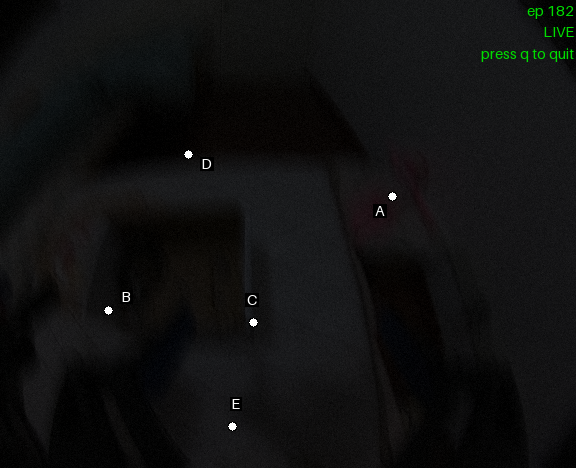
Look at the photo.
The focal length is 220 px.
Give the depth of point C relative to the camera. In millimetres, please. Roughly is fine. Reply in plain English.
Approximately 232 mm.

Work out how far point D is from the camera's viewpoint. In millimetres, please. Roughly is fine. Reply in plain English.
I'd say 1007 mm.

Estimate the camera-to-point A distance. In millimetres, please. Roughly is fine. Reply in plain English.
I'd estimate 646 mm.

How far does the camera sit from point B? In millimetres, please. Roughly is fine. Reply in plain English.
The depth is 186 mm.

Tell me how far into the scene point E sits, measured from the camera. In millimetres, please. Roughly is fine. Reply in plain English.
168 mm from the camera.

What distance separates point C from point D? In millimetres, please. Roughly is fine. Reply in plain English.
I get 1064 mm.

